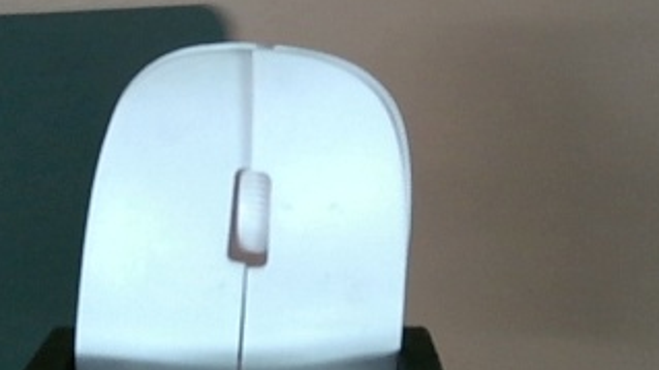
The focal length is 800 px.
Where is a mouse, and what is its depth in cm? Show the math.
Location: (246, 236)
Edge pixels: (80, 301), (401, 326)
Span in the image = sqrt((401 - 80)**2 + (326 - 301)**2) = 322 px
Physical span ~ 5.8 cm
Distance from the camera = focal length * physical span / span in the image = 800 * 5.8 / 322 = 14.4 cm
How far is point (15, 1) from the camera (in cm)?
31.7
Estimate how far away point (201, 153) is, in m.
0.14
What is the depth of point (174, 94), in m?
0.14
